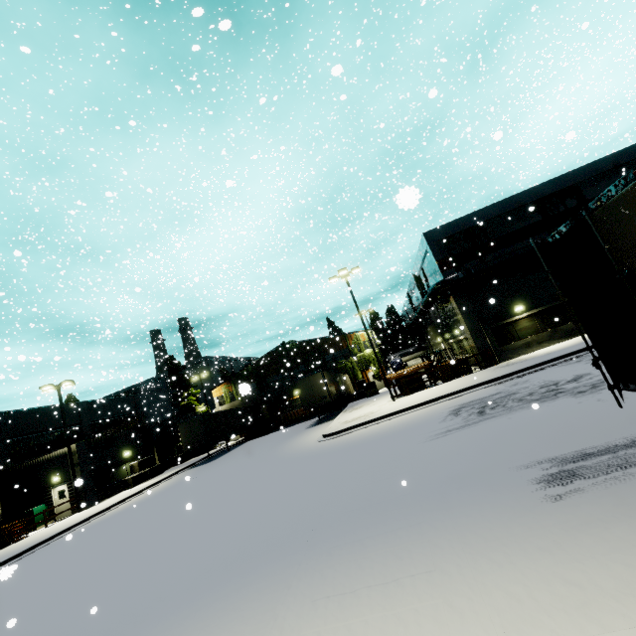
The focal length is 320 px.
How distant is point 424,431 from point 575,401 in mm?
4811

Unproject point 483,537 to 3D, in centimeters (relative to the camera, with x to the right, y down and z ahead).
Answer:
(247, 326, 474)

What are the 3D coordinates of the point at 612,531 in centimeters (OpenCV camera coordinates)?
(367, 265, 396)

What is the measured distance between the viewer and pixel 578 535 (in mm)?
4098

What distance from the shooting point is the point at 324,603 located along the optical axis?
4.54 m

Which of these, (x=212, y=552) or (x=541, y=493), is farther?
(x=212, y=552)

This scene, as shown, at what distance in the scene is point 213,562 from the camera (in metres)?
7.25

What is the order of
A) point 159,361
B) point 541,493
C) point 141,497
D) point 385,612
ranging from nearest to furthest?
point 385,612
point 541,493
point 141,497
point 159,361

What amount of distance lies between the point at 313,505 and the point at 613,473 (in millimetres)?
6514

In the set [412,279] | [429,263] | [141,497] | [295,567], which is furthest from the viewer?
[412,279]

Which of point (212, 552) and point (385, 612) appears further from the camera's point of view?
point (212, 552)

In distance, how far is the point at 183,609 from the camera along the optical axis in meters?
5.75

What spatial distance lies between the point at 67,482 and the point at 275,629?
29384 mm

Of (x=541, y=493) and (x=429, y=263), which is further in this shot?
(x=429, y=263)

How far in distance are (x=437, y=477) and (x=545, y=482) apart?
236 centimetres

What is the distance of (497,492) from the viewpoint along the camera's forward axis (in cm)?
585

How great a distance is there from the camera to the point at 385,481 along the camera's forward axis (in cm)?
842

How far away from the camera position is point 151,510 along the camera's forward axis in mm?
16062

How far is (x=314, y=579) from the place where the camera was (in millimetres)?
5207

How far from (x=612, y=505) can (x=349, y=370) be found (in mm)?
37411

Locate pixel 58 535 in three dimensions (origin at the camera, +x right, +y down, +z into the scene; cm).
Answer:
(-1459, 1219, 1786)

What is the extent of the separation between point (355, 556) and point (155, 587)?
4.93m

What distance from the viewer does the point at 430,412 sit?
1509 centimetres
